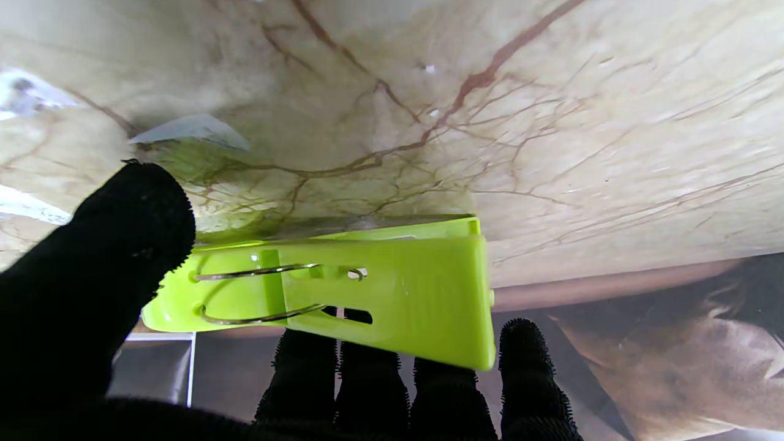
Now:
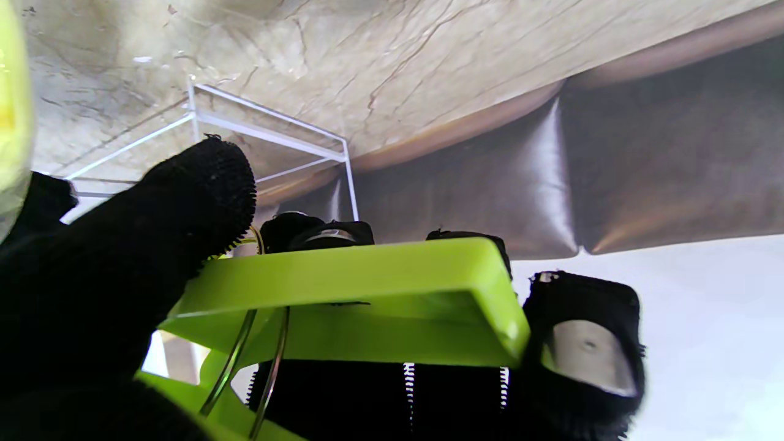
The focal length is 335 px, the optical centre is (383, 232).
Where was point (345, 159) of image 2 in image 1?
[191, 338]
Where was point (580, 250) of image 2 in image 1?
out of view
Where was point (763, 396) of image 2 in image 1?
out of view
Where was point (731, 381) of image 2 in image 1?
out of view
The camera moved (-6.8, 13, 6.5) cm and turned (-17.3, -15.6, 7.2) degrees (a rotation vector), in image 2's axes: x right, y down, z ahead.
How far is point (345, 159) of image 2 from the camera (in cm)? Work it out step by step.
Match in image 1: (191, 338)
Lens distortion: small
Without the rotation = (191, 338) rotated by (17.3, 15.6, -7.2) degrees = (311, 243)
Parallax in y = 243 − 159 = 84 px
Pixels from centre = 243 − 232 = 11 px
Depth = (focal length × move down − pixels from centre × move ahead) / parallax = (335 × 13 − 11 × 6.5) / 84 = (4355 − 71.5) / 84 = 4283.5 / 84 = 51.0 cm
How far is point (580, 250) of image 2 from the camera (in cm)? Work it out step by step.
Match in image 1: out of view, so can't triangulate
Estimated depth ≈ 39.0 cm
